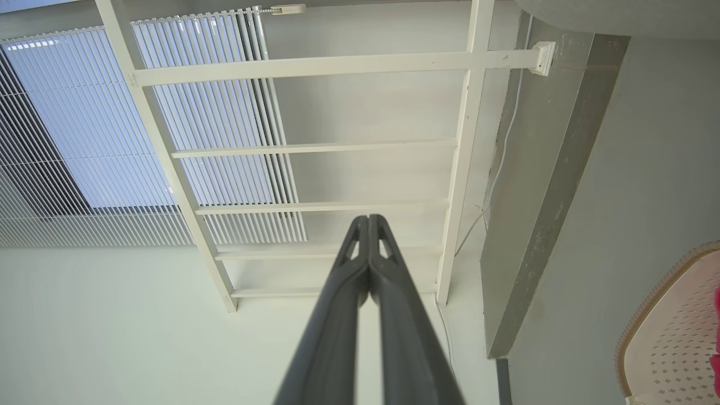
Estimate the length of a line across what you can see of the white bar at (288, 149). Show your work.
Physical size ≈ 82.2 cm
Opposite edges: (171, 154), (455, 142)
Size in the image = sqrt((455 - 171)^2 + (154 - 142)^2) = 284 px
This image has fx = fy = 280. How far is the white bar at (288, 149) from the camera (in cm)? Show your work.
Depth = focal length * physical size / size in the image = 280 * 82.2 / 284 = 81.0 cm
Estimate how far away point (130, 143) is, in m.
1.047
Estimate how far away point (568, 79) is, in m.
0.564
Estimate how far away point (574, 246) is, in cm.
66.5
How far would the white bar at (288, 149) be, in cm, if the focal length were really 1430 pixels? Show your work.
Depth = focal length * physical size / size in the image = 1430 * 82.2 / 284 = 413.9 cm
